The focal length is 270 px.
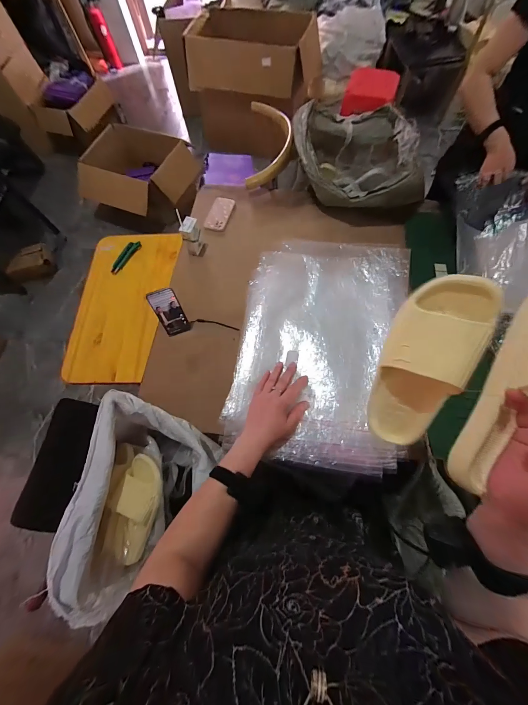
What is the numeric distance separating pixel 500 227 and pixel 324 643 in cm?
110.9

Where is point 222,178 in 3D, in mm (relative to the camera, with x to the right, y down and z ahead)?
(-206, -868, 1349)

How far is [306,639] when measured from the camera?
0.204 metres

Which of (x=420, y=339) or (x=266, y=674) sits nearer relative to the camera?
(x=266, y=674)

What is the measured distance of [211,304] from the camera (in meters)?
0.902

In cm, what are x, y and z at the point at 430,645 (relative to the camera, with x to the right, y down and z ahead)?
(12.5, 21.8, 20.2)

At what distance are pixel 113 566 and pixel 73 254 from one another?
6.676 feet

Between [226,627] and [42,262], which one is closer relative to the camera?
[226,627]

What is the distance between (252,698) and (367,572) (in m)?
0.133

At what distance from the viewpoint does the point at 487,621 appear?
29.9 centimetres

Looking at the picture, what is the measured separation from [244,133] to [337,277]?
2.414m

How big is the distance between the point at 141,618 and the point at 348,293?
0.607 meters

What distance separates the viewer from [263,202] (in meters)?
1.093

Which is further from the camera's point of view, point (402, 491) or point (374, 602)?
point (402, 491)

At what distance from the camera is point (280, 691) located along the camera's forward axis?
172 millimetres

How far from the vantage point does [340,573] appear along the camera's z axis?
0.824 ft

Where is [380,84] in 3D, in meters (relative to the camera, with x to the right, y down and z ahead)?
(0.730, -1.677, 1.694)

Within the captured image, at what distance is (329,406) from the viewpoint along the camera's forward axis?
0.522 m

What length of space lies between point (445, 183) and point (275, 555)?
135.8cm

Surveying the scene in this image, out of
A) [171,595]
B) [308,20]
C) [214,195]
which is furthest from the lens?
[308,20]

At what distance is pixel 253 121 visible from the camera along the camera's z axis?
2.220 metres

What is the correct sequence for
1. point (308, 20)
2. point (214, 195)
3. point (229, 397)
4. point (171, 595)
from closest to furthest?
point (171, 595) < point (229, 397) < point (214, 195) < point (308, 20)

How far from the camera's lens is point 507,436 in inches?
10.88
